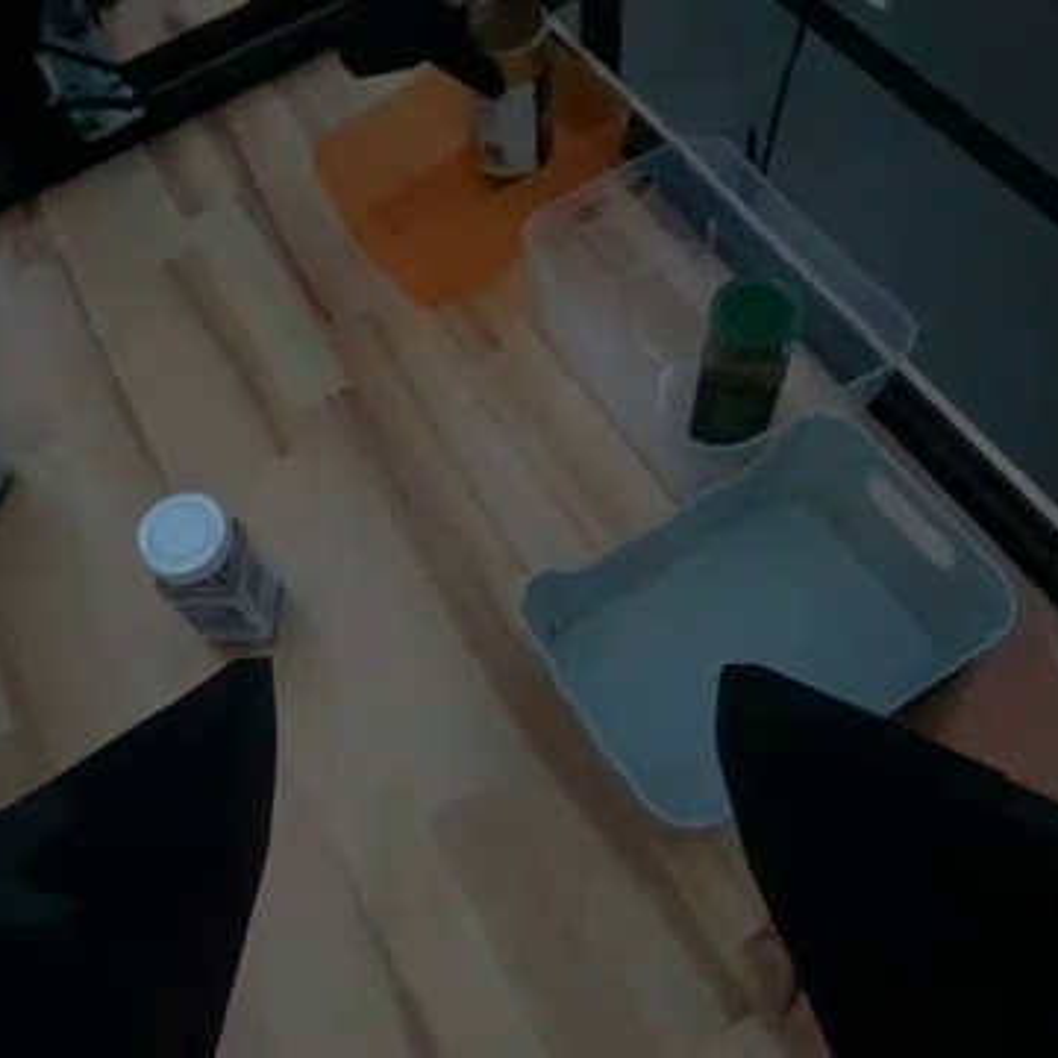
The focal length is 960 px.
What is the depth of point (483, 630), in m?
0.54
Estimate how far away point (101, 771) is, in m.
0.08
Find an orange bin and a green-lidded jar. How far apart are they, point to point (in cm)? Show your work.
Orange bin: at (436, 221), depth ≈ 67.5 cm
Green-lidded jar: at (756, 321), depth ≈ 47.3 cm
Gap in the image plane ≈ 19.4 cm
Depth gap = 67.5 − 47.3 = 20.2 cm
Total distance = √(gap in the image plane² + depth gap²) = √(19.4² + 20.2²) = 28.0 cm
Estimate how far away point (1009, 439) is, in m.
1.43
